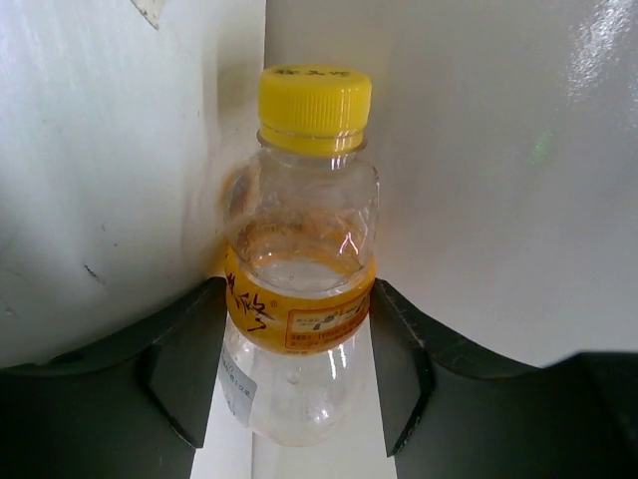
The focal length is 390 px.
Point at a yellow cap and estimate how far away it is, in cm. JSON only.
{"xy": [313, 105], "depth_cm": 10.1}
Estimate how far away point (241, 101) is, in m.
0.12
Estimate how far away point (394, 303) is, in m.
0.11
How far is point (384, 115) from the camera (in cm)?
14.1
